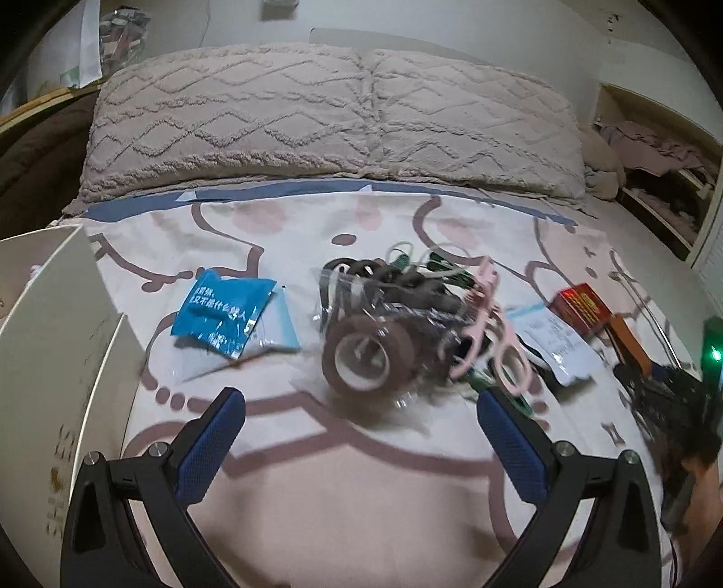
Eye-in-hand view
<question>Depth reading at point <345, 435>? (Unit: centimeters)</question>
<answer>~14.5 cm</answer>
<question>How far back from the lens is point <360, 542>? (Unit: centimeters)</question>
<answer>~10.2 cm</answer>
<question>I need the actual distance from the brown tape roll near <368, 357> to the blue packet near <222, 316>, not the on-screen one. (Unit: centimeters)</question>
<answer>~10.4 cm</answer>
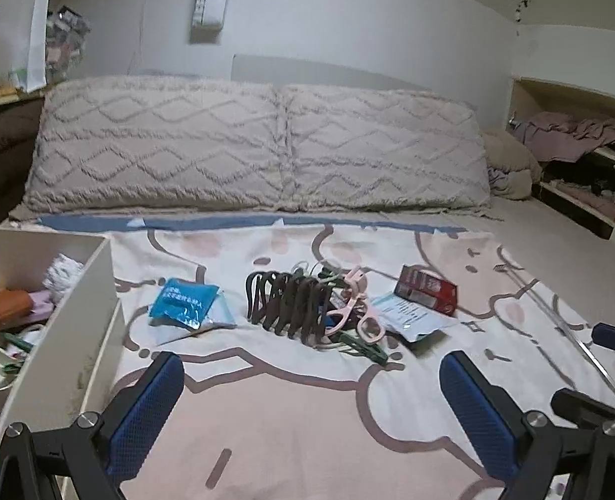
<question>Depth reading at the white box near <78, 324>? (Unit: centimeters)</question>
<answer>~17.1 cm</answer>
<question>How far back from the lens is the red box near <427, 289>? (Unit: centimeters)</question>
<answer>~38.2 cm</answer>
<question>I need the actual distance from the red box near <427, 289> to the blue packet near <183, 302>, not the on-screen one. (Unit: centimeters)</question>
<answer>~30.2 cm</answer>
